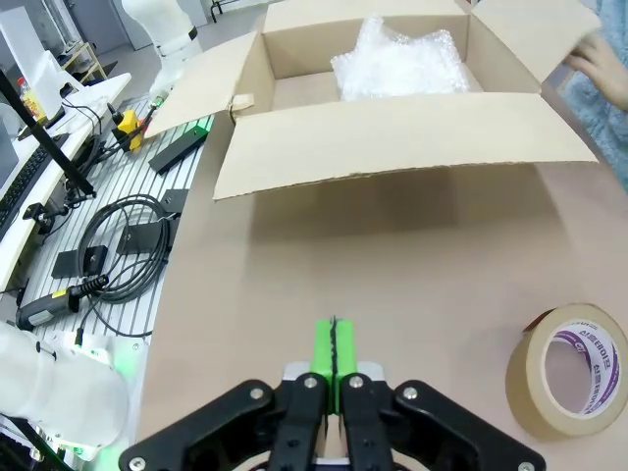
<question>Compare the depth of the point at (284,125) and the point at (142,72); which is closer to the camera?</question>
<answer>point at (284,125)</answer>
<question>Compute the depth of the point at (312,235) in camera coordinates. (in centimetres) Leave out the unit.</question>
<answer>37.7</answer>
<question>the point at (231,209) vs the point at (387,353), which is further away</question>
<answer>point at (231,209)</answer>
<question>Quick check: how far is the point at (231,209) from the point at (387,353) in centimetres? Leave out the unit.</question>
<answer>25.0</answer>
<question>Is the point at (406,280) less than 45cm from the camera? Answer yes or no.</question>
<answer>Yes.</answer>
